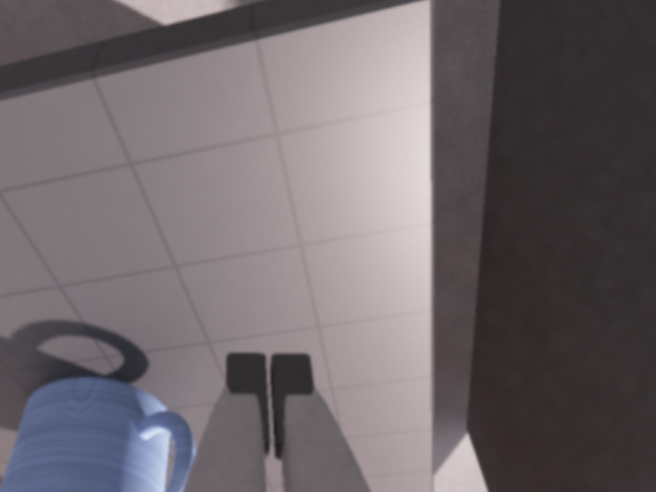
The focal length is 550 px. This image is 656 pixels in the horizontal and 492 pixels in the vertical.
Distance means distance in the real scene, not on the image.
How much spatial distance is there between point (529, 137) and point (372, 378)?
84.1cm

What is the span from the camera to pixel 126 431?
269 millimetres

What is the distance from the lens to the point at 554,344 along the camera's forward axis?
111.1 cm

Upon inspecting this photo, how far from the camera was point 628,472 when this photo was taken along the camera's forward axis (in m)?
0.916

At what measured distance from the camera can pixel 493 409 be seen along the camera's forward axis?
5.409ft

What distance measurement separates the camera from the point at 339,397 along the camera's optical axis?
0.314 metres

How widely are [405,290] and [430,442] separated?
0.145 meters

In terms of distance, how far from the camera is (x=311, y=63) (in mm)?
178

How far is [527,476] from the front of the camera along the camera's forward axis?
4.743ft

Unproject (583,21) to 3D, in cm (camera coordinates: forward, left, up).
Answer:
(78.8, -32.4, 29.5)

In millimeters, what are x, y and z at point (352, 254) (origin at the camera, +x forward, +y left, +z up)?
(239, -9, -4)

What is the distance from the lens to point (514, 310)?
1.302 m
